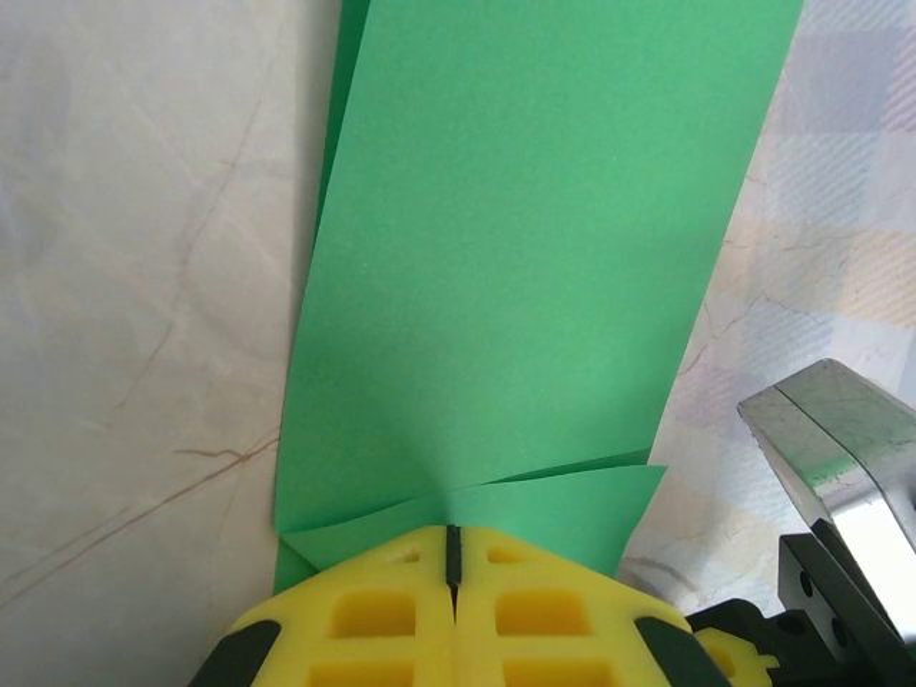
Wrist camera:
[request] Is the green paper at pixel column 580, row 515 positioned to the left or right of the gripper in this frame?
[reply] I'd say right.
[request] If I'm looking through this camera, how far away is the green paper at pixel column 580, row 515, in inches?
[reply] It's roughly 4.9 inches from the lens.
